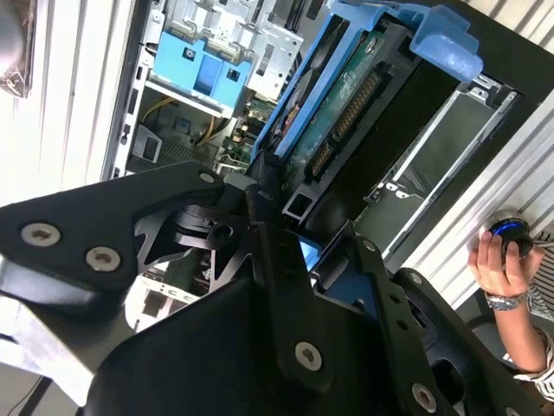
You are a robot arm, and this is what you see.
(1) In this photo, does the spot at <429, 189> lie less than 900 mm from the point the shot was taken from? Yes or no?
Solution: Yes
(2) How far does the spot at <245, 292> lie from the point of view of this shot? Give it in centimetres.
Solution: Close to 8.0 cm.
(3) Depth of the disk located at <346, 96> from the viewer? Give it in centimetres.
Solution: Depth: 12.0 cm.
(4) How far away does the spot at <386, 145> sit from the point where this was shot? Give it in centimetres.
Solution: Somewhere near 11.9 cm.
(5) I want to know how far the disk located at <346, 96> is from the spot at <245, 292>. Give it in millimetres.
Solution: About 78 mm.
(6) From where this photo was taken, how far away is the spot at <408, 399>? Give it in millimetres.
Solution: About 66 mm.
